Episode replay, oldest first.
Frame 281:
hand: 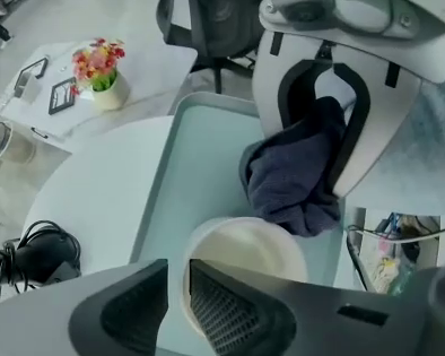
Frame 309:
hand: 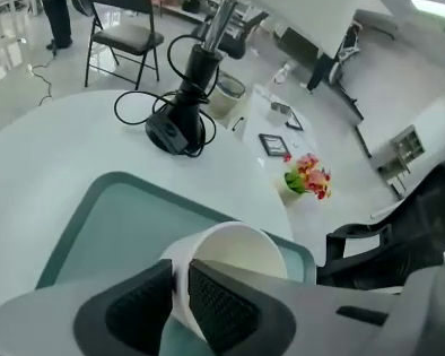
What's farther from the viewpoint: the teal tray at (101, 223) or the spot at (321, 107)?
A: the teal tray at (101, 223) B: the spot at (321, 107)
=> B
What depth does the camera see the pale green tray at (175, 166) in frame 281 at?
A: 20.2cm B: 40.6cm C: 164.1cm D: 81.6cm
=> A
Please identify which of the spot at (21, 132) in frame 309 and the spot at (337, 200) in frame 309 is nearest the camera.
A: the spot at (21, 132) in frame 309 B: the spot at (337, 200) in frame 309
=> A
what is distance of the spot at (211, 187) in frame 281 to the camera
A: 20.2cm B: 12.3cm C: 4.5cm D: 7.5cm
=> A
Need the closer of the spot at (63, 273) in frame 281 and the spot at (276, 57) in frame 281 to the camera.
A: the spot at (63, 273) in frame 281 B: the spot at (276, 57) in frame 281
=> B
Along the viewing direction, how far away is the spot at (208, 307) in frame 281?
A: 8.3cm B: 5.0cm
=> A
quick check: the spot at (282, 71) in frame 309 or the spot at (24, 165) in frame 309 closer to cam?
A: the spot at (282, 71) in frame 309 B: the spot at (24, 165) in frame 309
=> B
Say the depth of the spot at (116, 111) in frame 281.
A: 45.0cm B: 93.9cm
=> A
